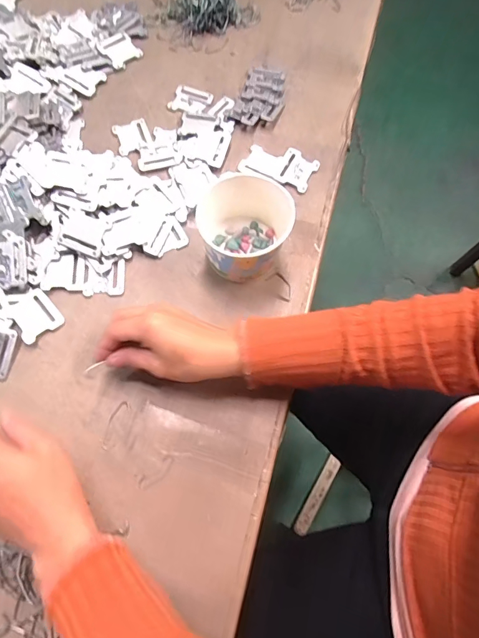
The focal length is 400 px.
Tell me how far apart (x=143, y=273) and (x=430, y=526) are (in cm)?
36.8

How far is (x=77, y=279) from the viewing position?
0.432m

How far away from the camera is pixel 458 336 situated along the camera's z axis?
1.041 feet

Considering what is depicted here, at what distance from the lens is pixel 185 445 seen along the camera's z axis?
38.3cm

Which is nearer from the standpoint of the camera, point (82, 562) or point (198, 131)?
point (82, 562)

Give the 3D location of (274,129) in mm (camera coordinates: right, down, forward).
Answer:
(44, -246, 524)

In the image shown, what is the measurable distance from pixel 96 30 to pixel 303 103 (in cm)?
31.1

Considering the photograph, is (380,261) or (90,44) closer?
(90,44)

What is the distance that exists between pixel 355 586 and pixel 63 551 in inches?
13.29

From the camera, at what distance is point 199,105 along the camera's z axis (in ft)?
1.730

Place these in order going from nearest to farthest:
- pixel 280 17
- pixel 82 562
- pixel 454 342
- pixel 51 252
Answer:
pixel 82 562 → pixel 454 342 → pixel 51 252 → pixel 280 17

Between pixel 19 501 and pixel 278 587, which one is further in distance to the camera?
pixel 278 587

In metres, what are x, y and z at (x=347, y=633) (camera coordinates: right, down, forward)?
(0.110, 0.323, 0.427)

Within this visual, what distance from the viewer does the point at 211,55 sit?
562 millimetres

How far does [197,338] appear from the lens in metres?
0.345

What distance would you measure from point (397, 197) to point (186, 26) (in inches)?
46.31

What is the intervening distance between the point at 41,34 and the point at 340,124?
0.432 meters

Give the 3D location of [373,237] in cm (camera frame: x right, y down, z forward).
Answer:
(49.6, -30.7, 152.6)

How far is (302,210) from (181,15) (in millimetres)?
352

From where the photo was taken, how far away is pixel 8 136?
438 millimetres

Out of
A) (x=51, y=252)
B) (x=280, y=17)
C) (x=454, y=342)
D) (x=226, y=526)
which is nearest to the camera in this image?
(x=454, y=342)

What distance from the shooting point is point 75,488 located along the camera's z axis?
0.301 m

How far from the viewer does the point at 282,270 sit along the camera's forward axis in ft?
1.482
